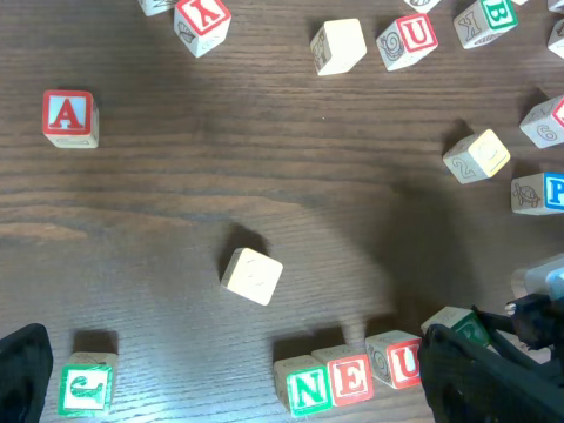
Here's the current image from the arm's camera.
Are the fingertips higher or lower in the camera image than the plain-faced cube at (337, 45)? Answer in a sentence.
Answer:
The fingertips are lower in the camera image.
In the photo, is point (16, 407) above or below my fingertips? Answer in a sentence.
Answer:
In the photo, point (16, 407) is below the fingertips.
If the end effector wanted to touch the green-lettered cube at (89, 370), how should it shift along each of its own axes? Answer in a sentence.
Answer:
Go 8.5 cm left, 11.5 cm down and 9.3 cm forward.
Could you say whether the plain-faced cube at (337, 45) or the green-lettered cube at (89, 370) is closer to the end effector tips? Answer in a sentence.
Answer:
It's the green-lettered cube.
